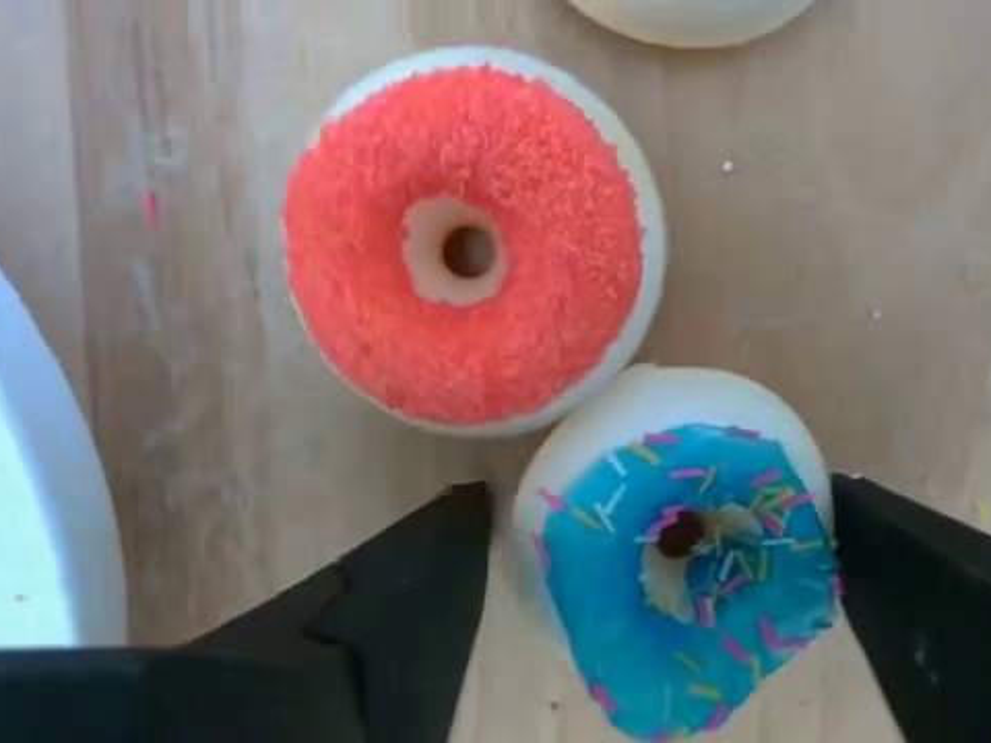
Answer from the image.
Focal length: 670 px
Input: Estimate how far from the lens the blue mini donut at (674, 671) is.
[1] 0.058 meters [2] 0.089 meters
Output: 2
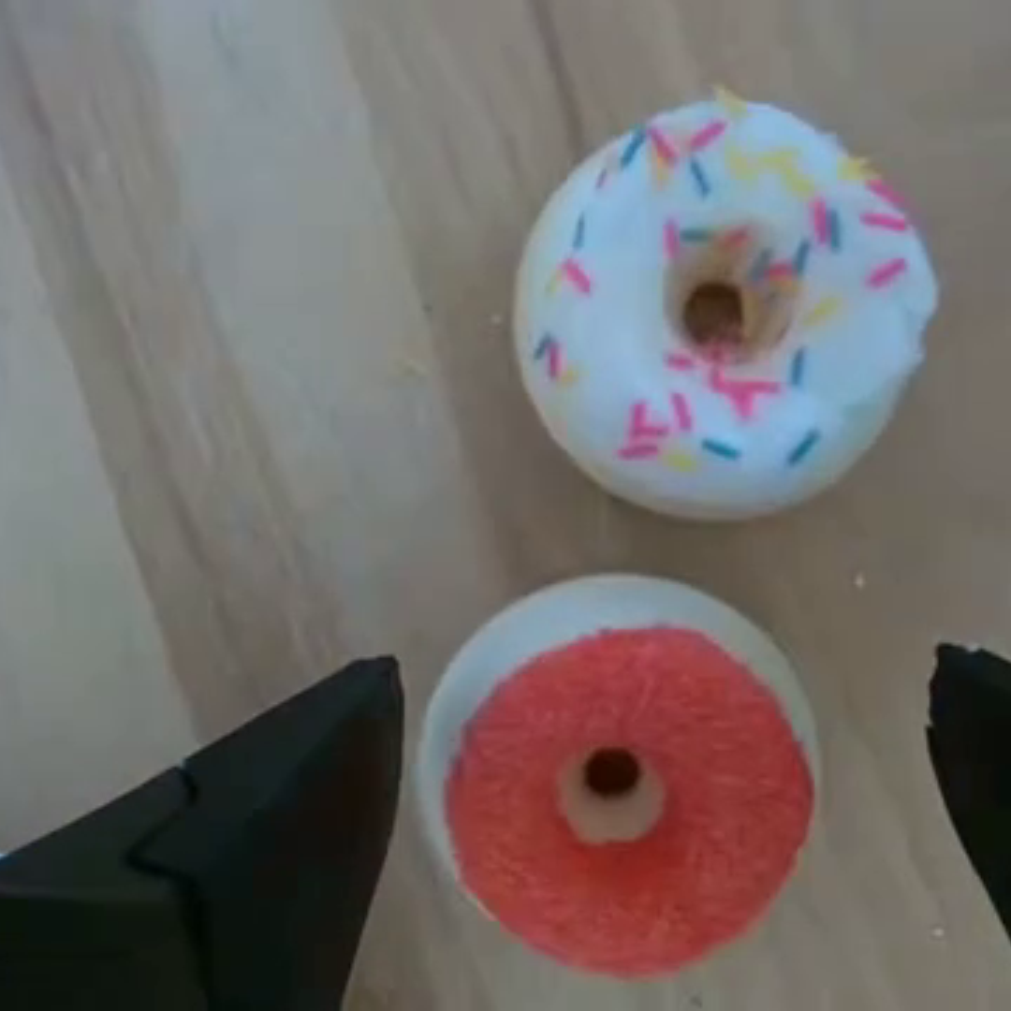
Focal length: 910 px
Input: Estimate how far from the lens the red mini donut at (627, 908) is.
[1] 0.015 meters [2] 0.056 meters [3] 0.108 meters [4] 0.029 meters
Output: 3
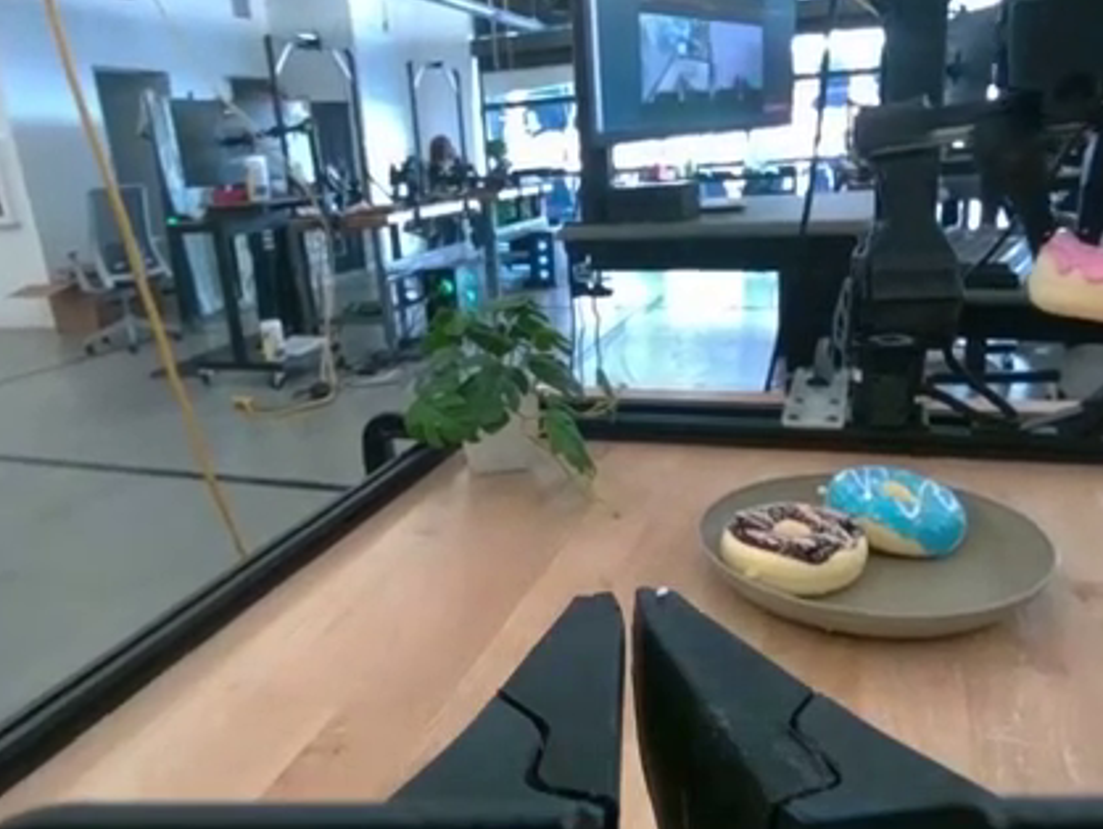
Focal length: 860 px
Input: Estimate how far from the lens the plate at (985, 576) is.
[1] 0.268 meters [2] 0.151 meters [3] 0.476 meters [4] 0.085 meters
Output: 3
